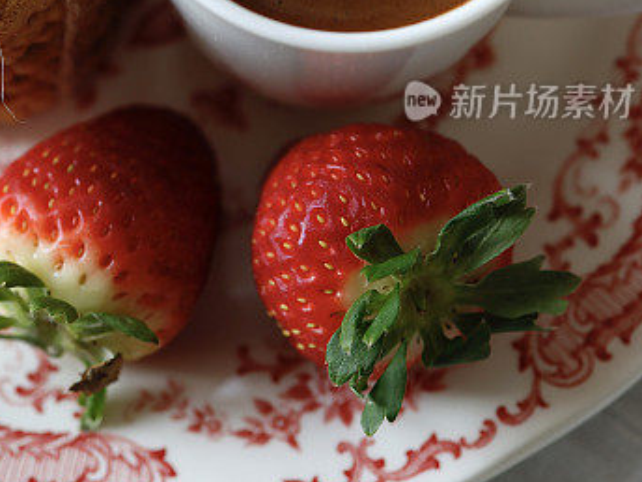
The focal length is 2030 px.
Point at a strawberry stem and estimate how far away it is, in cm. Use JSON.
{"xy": [439, 301], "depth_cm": 28.0}
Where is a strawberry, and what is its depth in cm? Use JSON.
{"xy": [394, 258], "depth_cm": 27.4}
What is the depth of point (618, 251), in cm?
30.4
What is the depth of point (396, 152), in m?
0.290
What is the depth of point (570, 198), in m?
0.311
